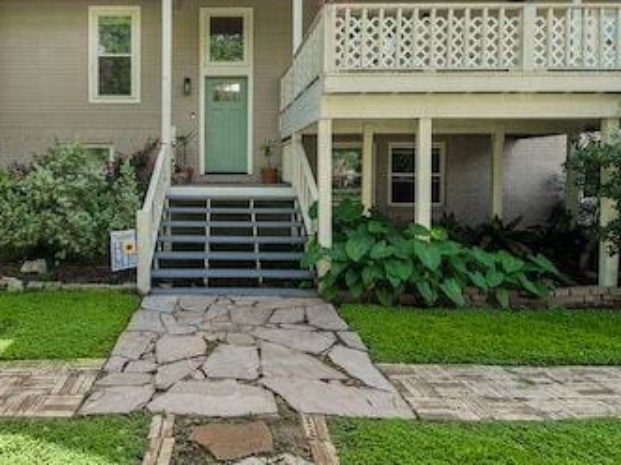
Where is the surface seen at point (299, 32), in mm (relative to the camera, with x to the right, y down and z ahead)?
(-202, -3172, 8019)

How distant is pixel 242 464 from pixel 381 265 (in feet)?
11.9

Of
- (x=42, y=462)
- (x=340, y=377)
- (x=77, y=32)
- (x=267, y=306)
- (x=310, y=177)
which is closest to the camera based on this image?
(x=42, y=462)

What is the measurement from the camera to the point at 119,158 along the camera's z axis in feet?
28.6

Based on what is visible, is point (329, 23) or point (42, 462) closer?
point (42, 462)

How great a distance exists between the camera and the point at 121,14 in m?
9.06

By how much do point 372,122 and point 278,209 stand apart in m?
1.89

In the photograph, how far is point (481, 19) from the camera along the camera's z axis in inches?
259

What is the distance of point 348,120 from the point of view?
294 inches

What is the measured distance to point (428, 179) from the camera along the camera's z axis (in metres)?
6.64

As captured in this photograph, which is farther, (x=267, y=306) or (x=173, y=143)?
(x=173, y=143)

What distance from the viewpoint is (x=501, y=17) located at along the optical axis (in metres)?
6.52

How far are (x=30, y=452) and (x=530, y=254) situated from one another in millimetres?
6368

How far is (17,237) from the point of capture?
6.42 m

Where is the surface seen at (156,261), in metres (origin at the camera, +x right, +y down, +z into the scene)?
(-2.08, 0.38, 6.76)

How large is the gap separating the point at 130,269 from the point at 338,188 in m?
5.24

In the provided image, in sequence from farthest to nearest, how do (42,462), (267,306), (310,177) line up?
(310,177)
(267,306)
(42,462)

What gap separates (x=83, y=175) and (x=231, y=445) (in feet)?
17.7

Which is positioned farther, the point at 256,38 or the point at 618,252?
the point at 256,38

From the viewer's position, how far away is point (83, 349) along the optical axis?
4394mm

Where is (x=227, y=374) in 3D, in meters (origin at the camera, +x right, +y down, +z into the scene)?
(-0.68, 1.10, 4.16)

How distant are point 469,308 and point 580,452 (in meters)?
3.03

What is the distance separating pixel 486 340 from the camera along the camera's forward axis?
533 centimetres
